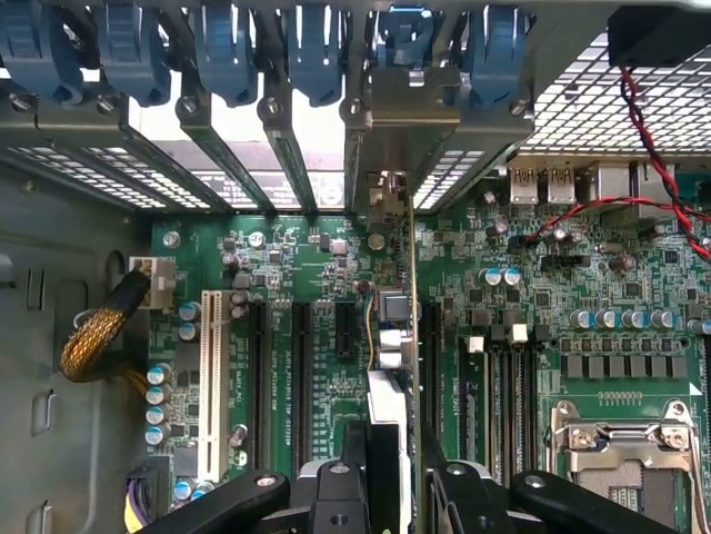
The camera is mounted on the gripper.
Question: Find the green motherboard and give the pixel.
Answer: (301, 256)

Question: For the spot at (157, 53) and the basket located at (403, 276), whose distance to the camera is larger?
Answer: Not visible

